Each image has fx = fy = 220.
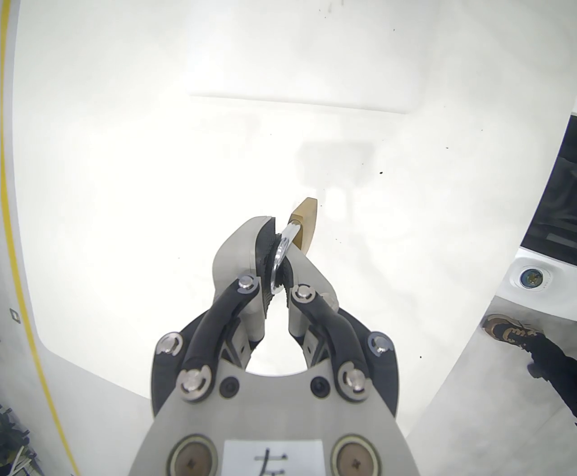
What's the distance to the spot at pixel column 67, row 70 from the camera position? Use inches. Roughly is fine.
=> Around 8 inches
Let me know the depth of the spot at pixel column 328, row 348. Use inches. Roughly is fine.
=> Around 3 inches
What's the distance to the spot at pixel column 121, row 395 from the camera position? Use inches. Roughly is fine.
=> Around 62 inches
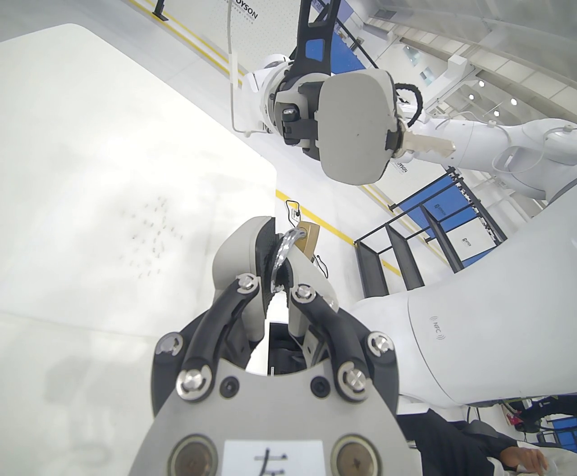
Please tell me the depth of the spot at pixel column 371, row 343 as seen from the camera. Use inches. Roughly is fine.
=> Around 3 inches
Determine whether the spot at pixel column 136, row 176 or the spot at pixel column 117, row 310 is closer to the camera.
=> The spot at pixel column 117, row 310
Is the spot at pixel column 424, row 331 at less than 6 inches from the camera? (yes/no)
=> No
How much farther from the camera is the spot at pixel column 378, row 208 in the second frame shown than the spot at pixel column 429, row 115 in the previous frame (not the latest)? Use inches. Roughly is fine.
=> 133 inches
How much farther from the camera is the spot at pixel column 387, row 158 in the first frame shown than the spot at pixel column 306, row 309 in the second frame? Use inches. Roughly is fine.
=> 4 inches
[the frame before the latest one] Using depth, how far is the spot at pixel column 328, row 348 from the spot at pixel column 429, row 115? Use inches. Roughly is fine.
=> Around 8 inches
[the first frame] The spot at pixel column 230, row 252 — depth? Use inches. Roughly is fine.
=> Around 4 inches
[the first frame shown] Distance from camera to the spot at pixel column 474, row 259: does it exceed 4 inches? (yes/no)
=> Yes
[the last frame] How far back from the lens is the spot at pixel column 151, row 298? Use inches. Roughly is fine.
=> Around 11 inches
